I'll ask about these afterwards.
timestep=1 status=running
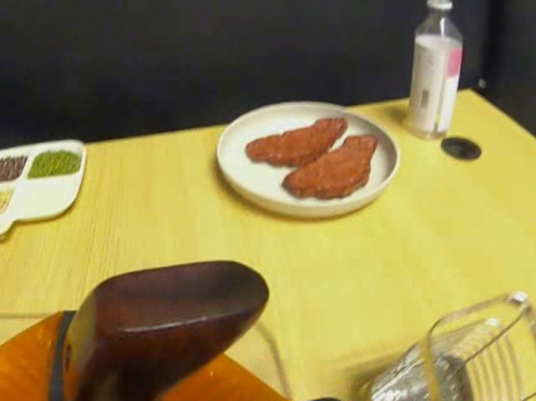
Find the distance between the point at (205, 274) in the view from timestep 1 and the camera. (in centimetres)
Around 7.1 cm.
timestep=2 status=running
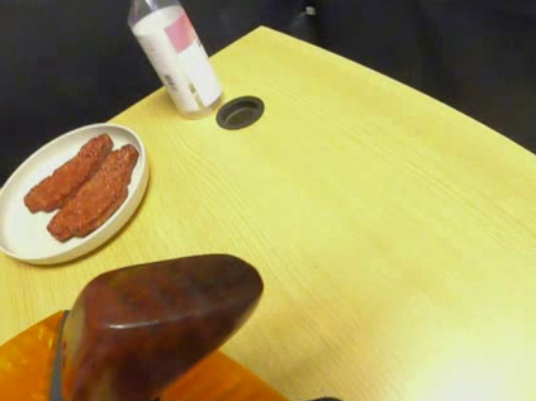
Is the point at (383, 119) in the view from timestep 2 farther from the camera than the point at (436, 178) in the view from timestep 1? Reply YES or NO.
NO.
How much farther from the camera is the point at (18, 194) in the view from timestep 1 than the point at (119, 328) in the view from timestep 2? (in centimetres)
33.5 cm.
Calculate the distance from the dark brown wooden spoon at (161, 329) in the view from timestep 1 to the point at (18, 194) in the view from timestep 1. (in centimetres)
Around 42.6 cm.
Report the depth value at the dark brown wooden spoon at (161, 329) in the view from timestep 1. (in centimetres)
Around 6.0 cm.
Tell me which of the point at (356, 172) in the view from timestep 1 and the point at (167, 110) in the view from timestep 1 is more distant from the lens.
The point at (167, 110) in the view from timestep 1.
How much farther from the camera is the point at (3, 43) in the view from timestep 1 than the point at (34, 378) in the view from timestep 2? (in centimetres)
37.6 cm.
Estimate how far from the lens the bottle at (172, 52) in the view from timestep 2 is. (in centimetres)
Around 38.9 cm.
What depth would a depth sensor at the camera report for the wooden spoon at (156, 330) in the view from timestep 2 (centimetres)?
Around 6.3 cm.
